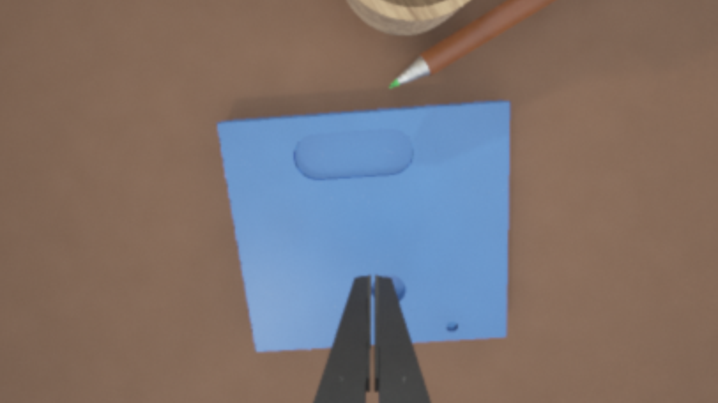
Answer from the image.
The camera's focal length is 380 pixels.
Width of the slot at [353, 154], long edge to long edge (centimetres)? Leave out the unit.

2

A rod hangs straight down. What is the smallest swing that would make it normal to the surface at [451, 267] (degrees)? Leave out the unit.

0

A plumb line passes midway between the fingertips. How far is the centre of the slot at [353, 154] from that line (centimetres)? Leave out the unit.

4

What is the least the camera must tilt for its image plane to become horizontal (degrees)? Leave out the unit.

18

